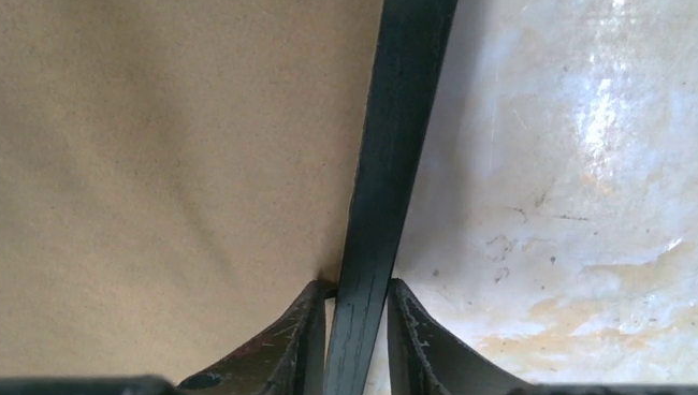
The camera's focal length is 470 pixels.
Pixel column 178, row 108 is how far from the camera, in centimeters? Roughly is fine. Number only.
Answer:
13
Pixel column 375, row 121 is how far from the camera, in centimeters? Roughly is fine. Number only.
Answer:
12
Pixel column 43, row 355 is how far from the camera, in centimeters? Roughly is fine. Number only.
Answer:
22
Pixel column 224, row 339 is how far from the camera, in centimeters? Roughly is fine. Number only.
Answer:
18
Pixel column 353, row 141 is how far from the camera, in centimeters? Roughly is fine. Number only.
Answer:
12
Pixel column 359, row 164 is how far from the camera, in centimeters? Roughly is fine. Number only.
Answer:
12
